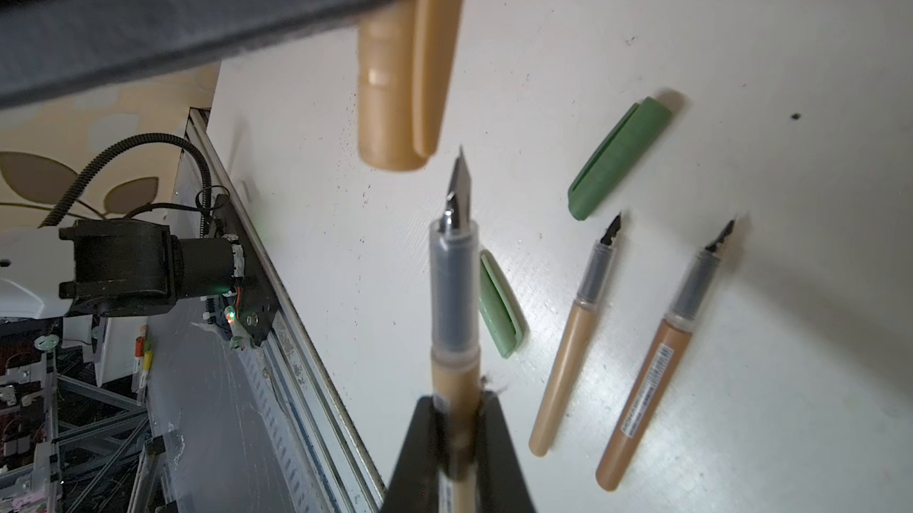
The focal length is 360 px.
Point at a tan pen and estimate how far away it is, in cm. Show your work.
Position in the image: (674, 333)
Edge pixels: (605, 489), (716, 238)
Span in pixels = √((716 - 605)² + (489 - 238)²) = 274 px
True span ≈ 11.6 cm
Depth = focal length · true span / span in pixels = 360 · 11.6 / 274 = 15.2 cm
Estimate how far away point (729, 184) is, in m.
0.142
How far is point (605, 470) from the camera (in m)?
0.162
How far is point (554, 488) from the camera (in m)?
0.186
